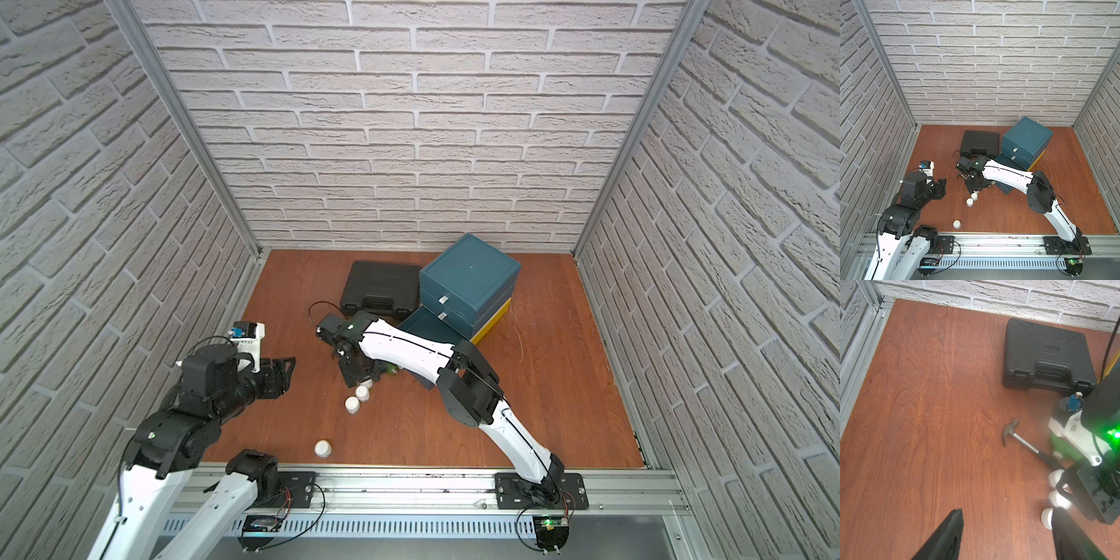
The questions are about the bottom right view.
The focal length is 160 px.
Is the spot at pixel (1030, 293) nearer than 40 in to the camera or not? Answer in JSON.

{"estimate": true}

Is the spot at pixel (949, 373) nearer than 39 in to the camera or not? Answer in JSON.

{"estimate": true}

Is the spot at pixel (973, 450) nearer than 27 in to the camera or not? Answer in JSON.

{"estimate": true}

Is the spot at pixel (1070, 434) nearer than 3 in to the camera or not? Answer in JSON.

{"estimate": false}

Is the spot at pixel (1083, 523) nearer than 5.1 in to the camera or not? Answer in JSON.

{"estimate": false}

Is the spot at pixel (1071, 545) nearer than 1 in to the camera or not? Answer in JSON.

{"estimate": false}

